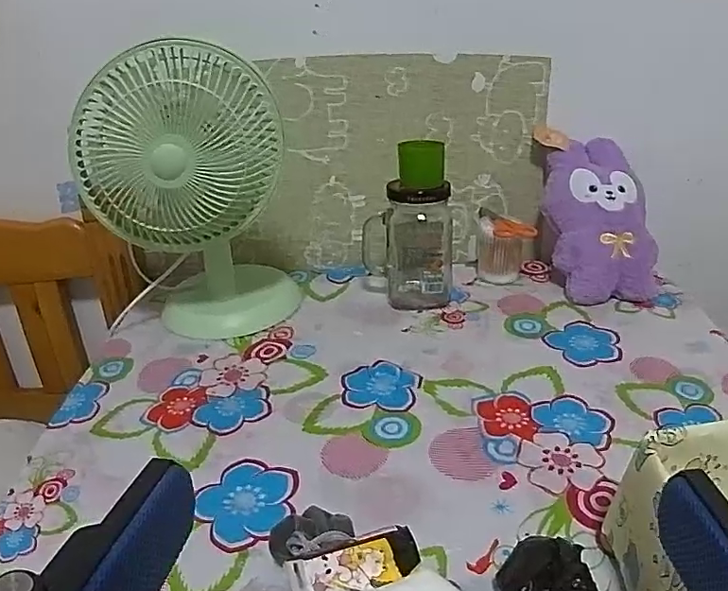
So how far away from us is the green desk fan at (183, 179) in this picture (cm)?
About 52 cm.
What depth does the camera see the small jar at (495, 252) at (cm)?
About 72 cm.
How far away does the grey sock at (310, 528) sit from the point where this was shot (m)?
About 0.33 m.
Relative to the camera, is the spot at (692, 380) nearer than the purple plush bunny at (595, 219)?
Yes.
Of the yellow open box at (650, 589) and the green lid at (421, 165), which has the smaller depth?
The yellow open box.
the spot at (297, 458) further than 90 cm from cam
No.
